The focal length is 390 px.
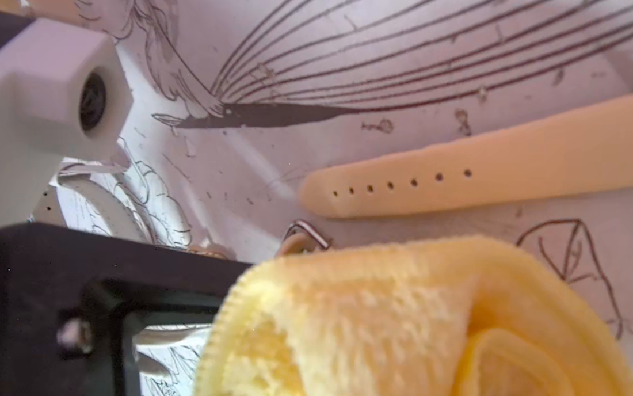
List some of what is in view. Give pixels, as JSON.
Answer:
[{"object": "folded yellow cloth", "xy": [414, 376]}]

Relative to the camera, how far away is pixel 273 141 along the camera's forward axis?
4.95 inches

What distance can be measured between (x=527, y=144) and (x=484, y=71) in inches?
0.66

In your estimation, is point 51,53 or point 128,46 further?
point 128,46

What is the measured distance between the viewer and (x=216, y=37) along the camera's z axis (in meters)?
0.128

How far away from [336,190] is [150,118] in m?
0.097

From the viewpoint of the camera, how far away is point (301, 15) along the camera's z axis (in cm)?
10.2

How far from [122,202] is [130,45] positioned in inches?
3.24

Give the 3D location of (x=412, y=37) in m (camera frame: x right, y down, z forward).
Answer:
(0.022, -0.033, 0.083)

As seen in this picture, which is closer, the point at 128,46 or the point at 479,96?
the point at 479,96

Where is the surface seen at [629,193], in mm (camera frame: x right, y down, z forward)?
(58, -1, 63)

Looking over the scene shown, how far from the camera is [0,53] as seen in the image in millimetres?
123

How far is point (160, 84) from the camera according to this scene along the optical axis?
0.518 ft

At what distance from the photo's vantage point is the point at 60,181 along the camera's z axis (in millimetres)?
202

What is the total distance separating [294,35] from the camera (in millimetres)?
106

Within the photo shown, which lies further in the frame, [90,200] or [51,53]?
[90,200]

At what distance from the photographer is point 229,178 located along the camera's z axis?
14.8 centimetres
